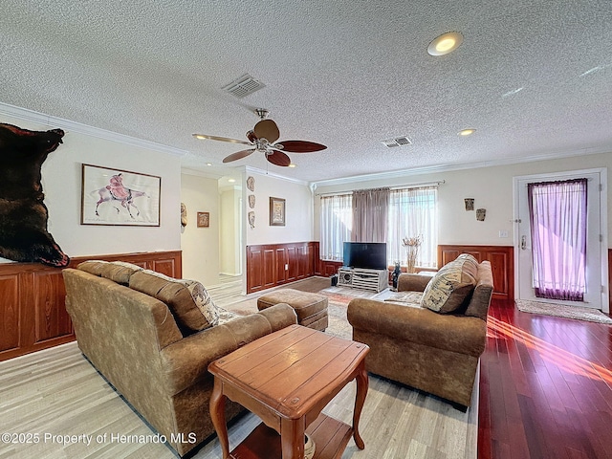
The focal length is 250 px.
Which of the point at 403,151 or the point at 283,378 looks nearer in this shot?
the point at 283,378

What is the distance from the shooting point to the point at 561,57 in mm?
1731

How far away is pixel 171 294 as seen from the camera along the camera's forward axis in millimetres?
1395

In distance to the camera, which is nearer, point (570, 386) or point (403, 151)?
point (570, 386)

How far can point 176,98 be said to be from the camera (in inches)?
89.7

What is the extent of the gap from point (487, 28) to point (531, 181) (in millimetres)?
3906

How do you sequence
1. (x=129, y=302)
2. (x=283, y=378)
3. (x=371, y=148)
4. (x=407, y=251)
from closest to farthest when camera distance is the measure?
(x=283, y=378)
(x=129, y=302)
(x=371, y=148)
(x=407, y=251)

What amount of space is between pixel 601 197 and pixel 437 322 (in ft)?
13.8

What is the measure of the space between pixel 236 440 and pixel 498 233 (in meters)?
5.06

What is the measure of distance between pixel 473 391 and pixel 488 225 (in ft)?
11.6

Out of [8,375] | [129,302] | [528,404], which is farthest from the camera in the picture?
[8,375]

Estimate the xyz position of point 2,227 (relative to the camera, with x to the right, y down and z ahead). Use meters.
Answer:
(-3.03, -0.02, 2.46)

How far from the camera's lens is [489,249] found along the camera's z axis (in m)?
4.52

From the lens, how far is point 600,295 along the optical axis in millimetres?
3787

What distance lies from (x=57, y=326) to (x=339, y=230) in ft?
16.9

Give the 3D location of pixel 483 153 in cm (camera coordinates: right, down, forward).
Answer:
(288, -124, 401)

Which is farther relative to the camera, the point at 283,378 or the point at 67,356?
the point at 67,356

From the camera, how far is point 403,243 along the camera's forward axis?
5.35 meters

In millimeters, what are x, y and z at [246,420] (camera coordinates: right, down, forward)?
(-408, 1303, 1687)

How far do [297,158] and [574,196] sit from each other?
14.7ft

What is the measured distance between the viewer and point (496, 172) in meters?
4.47

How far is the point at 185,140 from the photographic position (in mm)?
3371

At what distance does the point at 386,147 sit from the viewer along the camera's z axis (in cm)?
374
